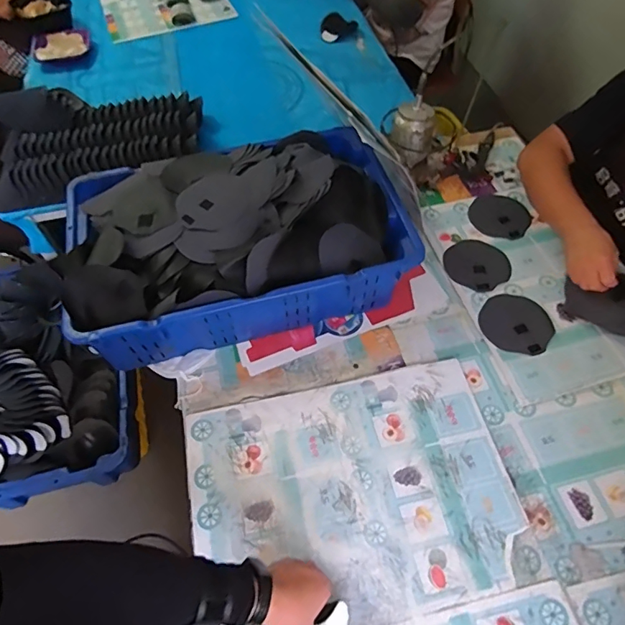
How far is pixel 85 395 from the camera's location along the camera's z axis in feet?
3.725

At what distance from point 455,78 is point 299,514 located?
203.2 cm

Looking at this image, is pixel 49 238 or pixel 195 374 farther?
pixel 49 238

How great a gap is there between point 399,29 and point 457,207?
1109 mm

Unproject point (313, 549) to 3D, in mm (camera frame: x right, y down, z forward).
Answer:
(2, 380, 738)

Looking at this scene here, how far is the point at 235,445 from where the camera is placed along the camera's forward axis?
838 millimetres

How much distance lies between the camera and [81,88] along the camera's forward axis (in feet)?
5.146

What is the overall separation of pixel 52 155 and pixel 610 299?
1345 mm

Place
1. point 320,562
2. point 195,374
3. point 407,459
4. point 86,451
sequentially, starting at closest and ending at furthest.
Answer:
point 320,562 → point 407,459 → point 195,374 → point 86,451

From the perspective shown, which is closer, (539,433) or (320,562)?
(320,562)

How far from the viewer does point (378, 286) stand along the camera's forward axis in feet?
3.015

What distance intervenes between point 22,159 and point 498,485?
1.315m

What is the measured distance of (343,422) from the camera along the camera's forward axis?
33.81 inches

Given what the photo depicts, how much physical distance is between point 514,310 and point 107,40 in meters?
1.651

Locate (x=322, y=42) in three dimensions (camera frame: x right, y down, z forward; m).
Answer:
(0.035, -0.978, 1.671)

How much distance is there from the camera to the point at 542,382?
886 mm

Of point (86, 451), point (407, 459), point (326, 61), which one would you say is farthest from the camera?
point (326, 61)

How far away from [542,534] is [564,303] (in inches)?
18.79

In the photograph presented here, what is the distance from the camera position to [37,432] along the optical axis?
106.6cm

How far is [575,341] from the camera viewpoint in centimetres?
94.0

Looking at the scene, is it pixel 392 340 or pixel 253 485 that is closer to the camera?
pixel 253 485

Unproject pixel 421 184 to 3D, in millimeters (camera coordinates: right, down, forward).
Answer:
(282, -330, 1192)

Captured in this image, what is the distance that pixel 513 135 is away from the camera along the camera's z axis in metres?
1.329
